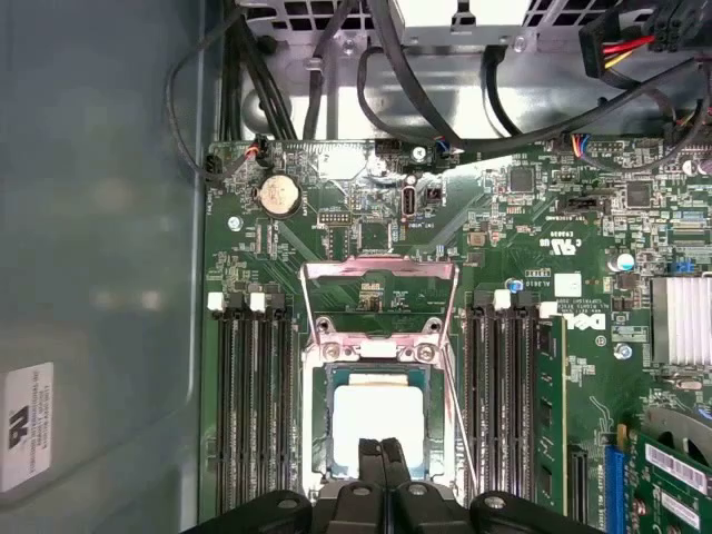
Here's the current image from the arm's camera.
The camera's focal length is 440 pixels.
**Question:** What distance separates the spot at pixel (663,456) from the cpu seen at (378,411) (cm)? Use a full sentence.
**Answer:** The segment joining the spot at pixel (663,456) and the cpu seen at (378,411) has a length of 11.9 cm.

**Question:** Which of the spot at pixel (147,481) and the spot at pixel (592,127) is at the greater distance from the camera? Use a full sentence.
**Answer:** Out of the spot at pixel (147,481) and the spot at pixel (592,127), the one further from the camera is the spot at pixel (592,127).

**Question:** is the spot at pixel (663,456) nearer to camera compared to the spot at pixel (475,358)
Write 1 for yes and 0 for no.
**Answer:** 1

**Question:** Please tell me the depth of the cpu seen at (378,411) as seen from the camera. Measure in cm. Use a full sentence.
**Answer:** The z-distance from the camera to the cpu seen at (378,411) is 21.1 cm.

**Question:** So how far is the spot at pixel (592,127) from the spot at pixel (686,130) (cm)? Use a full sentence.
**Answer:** The estimated distance from the spot at pixel (686,130) to the spot at pixel (592,127) is 4.2 cm.

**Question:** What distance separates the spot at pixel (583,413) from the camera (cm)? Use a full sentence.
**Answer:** Seen from the camera, the spot at pixel (583,413) lies at a depth of 21.5 cm.

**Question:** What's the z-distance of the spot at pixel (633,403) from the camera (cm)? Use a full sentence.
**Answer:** In this image, the depth of the spot at pixel (633,403) is roughly 21.4 cm.

